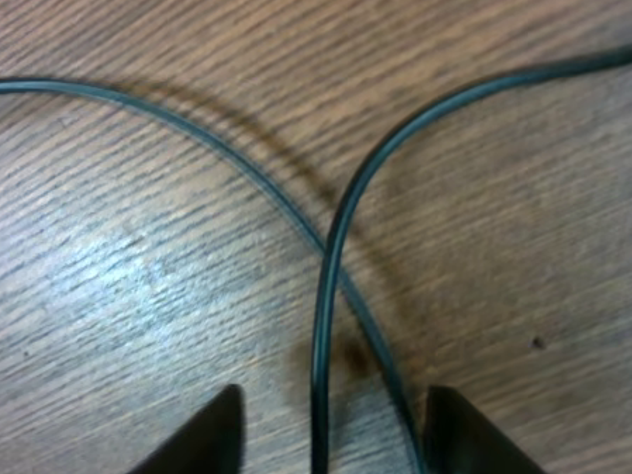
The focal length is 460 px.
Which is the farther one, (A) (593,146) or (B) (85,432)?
(B) (85,432)

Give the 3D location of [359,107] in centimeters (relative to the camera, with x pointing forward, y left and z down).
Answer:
(10.1, -1.0, -2.9)

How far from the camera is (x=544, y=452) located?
0.322 feet

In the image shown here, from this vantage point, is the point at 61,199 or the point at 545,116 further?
the point at 61,199

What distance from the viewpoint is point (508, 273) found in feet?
0.32

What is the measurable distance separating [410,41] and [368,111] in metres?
0.02

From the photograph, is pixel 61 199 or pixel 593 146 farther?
pixel 61 199

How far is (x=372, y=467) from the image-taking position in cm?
10.7

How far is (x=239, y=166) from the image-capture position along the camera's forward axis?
0.11 meters

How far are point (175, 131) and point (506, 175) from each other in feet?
0.25

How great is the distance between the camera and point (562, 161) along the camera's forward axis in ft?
0.30

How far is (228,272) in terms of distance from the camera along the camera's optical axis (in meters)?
0.11

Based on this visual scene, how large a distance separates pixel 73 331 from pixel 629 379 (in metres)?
0.13

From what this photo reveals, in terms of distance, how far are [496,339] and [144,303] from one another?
3.33 inches

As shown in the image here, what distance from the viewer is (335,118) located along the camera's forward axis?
0.336ft

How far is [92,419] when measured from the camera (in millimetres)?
122

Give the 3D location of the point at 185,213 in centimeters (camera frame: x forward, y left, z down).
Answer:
(11.2, 3.1, -0.6)

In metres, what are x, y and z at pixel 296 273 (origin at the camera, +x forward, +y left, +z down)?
(0.107, 0.004, 0.009)

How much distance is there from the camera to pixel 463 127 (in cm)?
9.7

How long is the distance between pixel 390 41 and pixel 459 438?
0.263 ft
